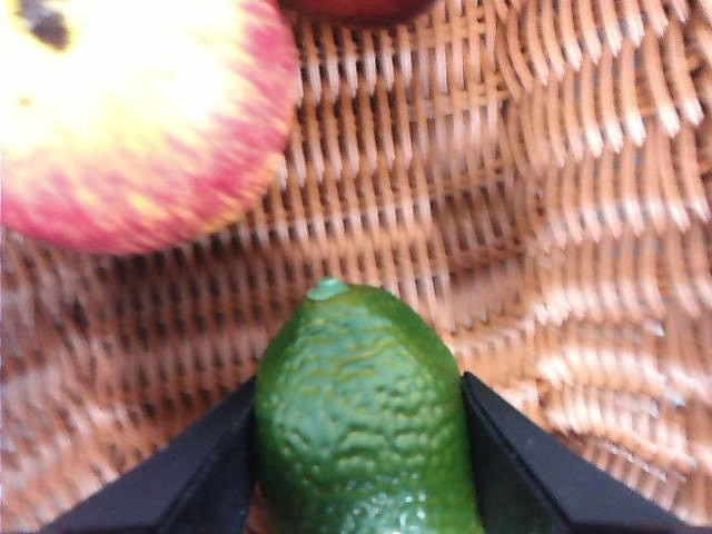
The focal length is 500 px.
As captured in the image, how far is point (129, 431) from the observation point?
151mm

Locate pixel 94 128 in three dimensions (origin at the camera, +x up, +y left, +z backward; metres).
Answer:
(0.022, 0.043, -0.082)

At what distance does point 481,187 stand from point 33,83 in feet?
0.38

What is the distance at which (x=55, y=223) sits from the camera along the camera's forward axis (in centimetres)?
8.9

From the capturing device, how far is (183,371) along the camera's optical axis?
0.15 meters

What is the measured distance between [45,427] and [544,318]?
0.14m

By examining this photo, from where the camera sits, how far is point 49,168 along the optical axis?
0.271 ft

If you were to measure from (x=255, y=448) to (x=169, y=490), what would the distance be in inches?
1.17

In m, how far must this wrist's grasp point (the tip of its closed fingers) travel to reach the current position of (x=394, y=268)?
0.04

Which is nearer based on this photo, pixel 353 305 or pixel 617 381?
pixel 353 305

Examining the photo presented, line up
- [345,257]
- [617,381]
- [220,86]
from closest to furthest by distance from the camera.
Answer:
[220,86]
[617,381]
[345,257]

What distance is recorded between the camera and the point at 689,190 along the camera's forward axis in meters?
0.11

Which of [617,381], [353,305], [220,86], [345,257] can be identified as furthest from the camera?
[345,257]

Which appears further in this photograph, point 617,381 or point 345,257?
point 345,257

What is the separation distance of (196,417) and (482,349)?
0.09 m

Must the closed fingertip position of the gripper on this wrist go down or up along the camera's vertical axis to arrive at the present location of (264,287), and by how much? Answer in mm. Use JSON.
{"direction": "up", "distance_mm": 24}

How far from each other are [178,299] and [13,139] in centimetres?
7.6

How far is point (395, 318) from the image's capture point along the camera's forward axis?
0.362ft

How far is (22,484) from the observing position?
5.02 inches

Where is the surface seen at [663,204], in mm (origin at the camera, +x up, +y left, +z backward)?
(14, -67, -114)

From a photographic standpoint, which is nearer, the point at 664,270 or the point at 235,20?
the point at 235,20

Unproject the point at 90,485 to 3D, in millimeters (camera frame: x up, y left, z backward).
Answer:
(-62, 78, -144)

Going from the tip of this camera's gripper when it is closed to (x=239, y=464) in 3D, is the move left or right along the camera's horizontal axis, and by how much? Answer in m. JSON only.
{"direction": "left", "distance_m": 0.025}

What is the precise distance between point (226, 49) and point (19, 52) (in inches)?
1.24

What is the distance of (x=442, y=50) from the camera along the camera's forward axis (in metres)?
0.15

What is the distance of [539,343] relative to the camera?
0.15m

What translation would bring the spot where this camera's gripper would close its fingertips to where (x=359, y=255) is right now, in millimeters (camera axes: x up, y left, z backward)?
(33, 2, -31)
